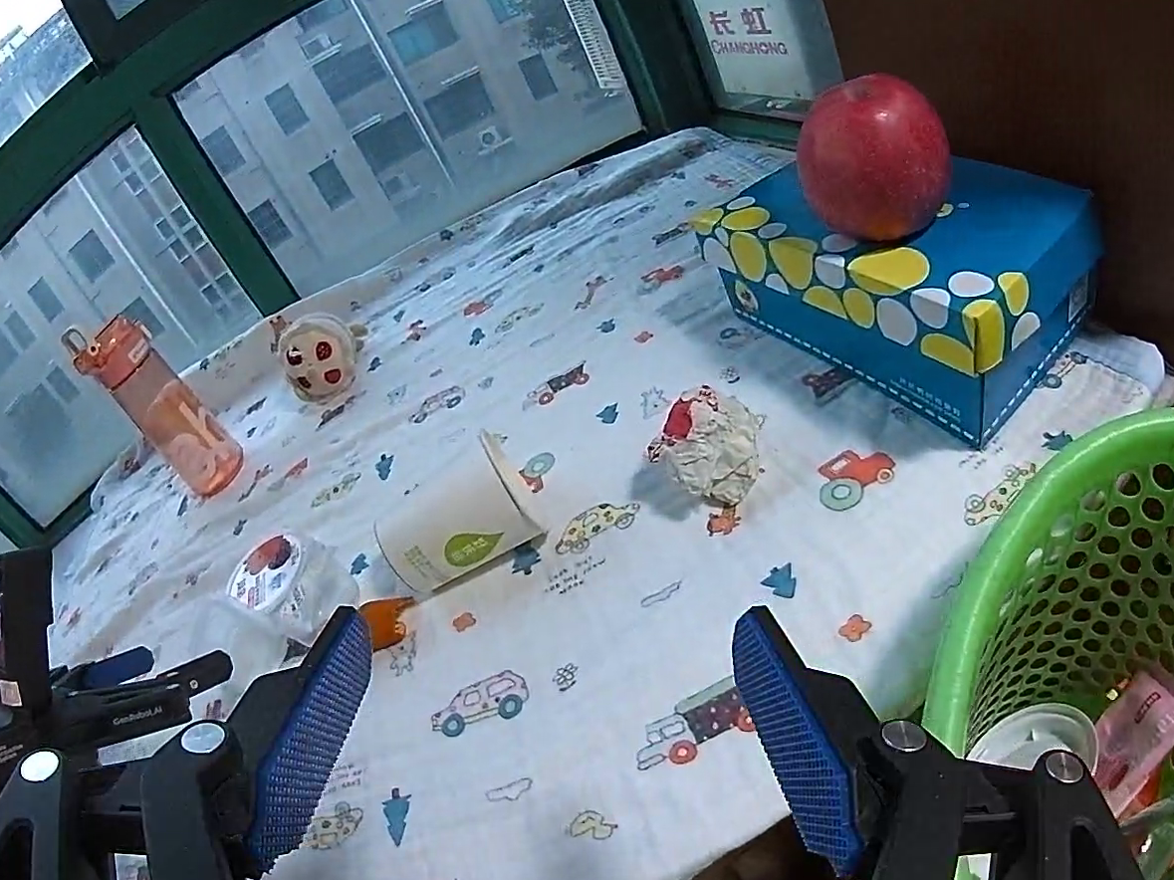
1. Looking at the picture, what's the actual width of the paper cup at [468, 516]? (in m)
0.055
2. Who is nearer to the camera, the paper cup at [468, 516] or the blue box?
blue box
